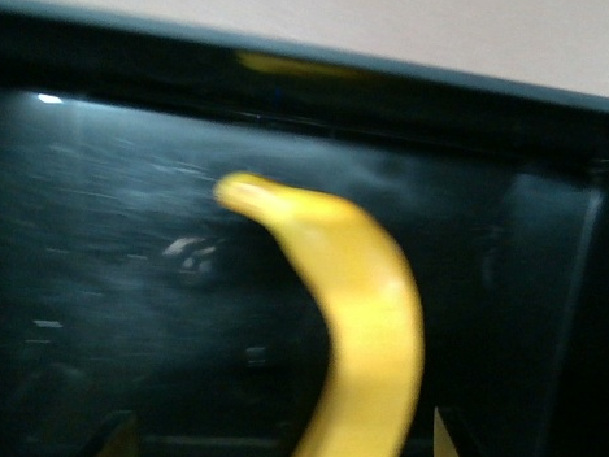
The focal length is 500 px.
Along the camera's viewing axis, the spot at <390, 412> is twenty-one centimetres out.
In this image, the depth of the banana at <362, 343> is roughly twenty-one centimetres.
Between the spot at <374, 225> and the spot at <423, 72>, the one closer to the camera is the spot at <423, 72>.
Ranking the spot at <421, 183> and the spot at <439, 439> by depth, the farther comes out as the spot at <421, 183>.
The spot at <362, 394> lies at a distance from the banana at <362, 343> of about two centimetres.
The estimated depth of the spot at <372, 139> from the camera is twenty-three centimetres.
